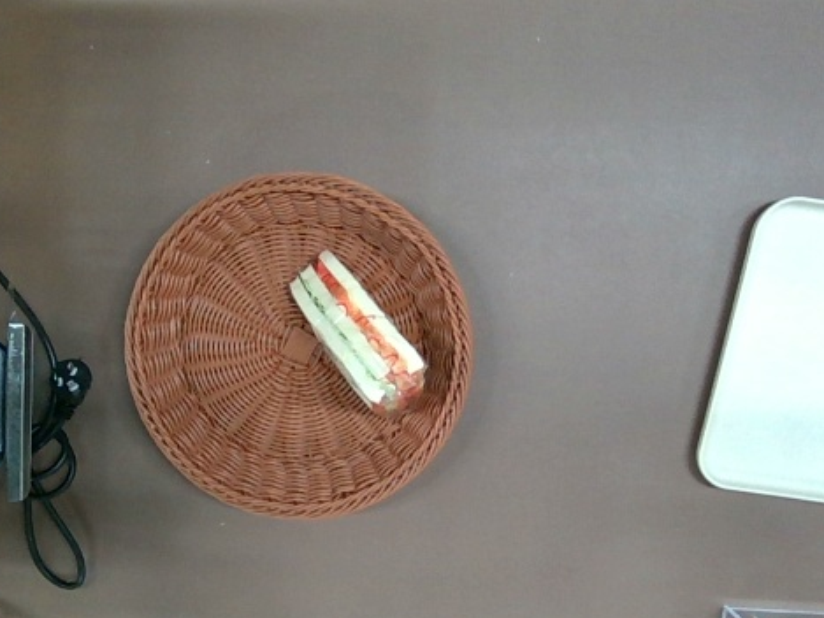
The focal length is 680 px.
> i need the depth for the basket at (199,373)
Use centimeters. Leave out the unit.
61.4
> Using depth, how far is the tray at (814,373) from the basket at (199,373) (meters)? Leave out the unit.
0.558
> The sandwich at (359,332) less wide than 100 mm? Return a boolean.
true
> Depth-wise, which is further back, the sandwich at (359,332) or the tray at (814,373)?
tray
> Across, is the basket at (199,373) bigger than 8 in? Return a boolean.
true
